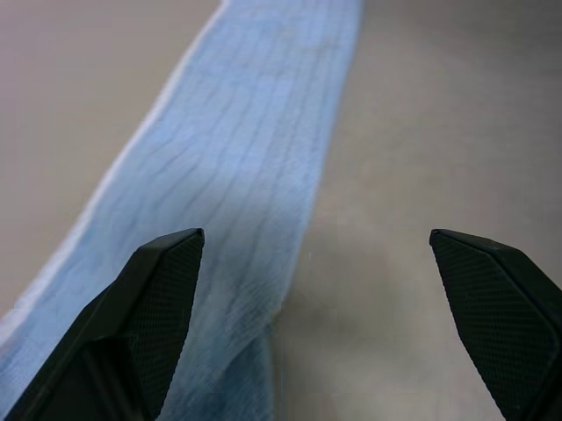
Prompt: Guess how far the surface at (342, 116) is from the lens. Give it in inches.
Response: Depth: 7.9in.

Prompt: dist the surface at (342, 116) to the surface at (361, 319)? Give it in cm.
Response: They're about 12.0cm apart.

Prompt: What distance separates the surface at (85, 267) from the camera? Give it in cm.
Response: About 15.2cm.

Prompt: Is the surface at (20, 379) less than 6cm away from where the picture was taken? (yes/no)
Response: no

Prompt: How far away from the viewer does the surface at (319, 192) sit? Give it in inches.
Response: I'd say 6.7in.

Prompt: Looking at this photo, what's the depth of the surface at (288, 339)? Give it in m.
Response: It's about 0.130m away.

